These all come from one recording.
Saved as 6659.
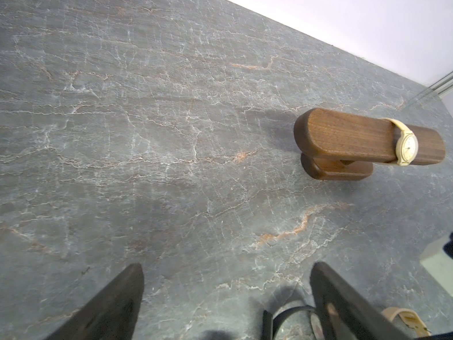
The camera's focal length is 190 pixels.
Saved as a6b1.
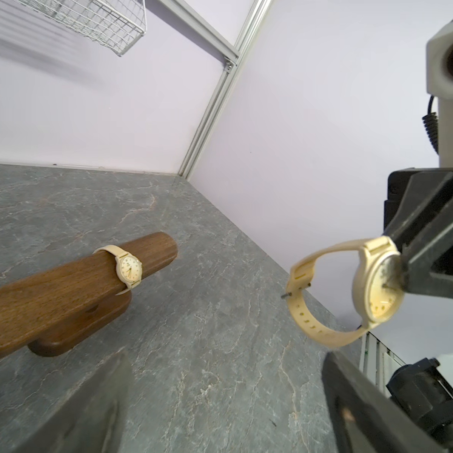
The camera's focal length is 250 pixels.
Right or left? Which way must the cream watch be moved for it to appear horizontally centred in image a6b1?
right
